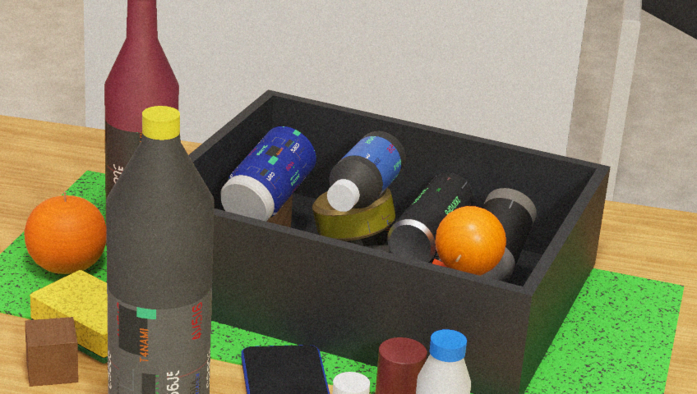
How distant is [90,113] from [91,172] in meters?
1.04

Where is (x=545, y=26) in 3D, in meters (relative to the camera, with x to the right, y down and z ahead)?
(0.332, -0.287, 2.583)

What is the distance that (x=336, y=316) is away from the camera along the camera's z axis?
1.47 meters

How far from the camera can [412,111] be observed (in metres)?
2.70

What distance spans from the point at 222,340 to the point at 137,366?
8.76 inches

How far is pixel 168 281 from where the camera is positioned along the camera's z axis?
1.24m

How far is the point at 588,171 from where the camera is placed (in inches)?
63.97

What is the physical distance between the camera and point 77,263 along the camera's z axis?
1.56 meters

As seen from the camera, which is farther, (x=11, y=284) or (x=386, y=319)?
(x=11, y=284)

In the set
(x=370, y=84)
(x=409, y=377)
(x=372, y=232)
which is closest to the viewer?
(x=409, y=377)

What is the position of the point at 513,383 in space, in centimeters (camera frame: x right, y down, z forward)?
(15.3, 17.3, 142.2)

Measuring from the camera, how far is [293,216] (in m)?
1.73

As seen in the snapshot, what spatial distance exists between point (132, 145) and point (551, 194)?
0.45 meters

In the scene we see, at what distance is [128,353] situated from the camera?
1281 millimetres

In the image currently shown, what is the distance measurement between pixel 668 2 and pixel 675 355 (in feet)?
10.34

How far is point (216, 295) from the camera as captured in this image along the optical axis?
1513 millimetres

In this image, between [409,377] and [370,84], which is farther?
[370,84]
